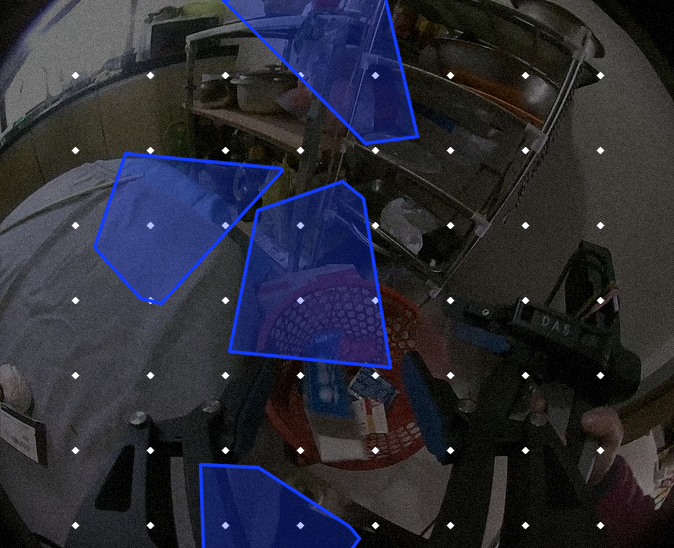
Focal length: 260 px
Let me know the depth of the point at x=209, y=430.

6.2 cm

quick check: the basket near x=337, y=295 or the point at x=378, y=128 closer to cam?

the basket near x=337, y=295

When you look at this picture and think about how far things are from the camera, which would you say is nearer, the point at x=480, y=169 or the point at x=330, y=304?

the point at x=330, y=304

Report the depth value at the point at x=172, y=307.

20.9 cm

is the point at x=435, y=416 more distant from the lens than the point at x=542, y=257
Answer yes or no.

no

